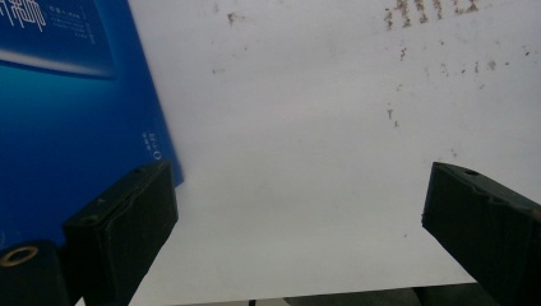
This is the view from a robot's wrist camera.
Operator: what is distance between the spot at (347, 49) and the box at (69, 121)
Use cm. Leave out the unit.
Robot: 18.8
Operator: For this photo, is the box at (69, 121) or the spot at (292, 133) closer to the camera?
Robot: box at (69, 121)
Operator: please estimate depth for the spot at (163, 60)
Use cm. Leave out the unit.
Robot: 22.9
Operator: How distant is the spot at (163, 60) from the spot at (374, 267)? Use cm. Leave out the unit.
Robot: 25.9
